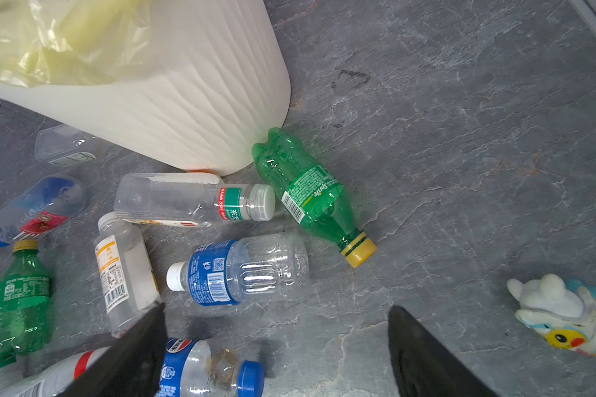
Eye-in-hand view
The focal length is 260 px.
With the gripper opened to 3 centimetres, will the green Sprite bottle fit between the fingers?
No.

Please estimate the real-world length of the green Sprite bottle, taking its longest visible dimension.
15.5 centimetres.

Estimate the distance that separates the green Sprite bottle seen at x=310, y=192 and the plush toy seen at x=572, y=319.
20.3 centimetres.

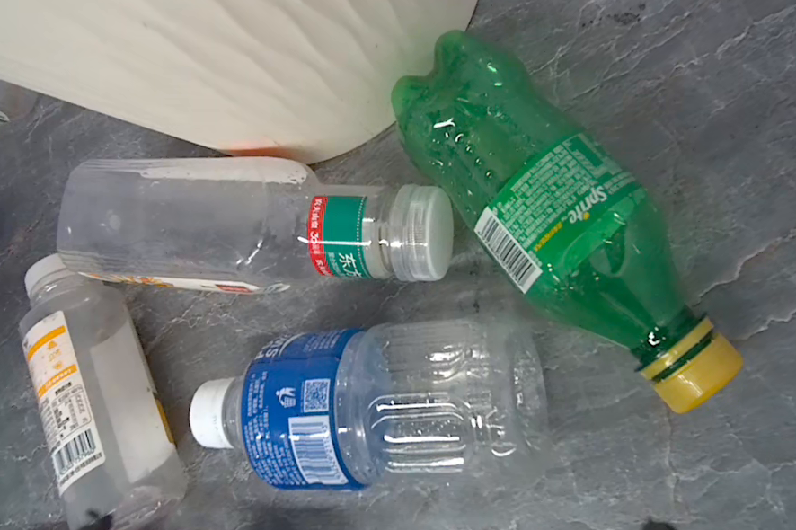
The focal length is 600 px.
With the gripper opened to 13 centimetres, will the green bottle fit between the fingers?
Yes.

Please estimate the real-world length of the green bottle, taking its longest visible dimension.
15.4 centimetres.

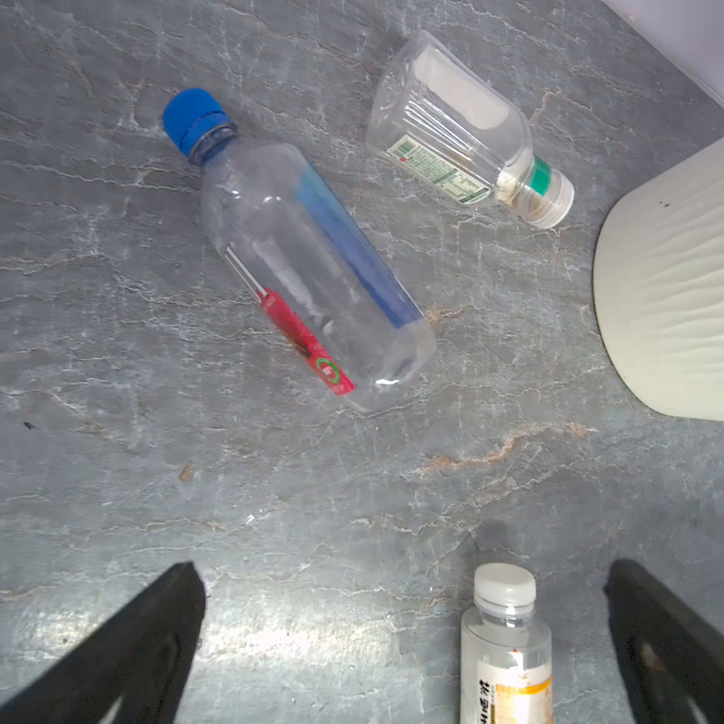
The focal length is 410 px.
With the gripper opened to 3.7 centimetres, will the blue-cap bottle seen at x=304, y=276 fit between the fingers?
No.

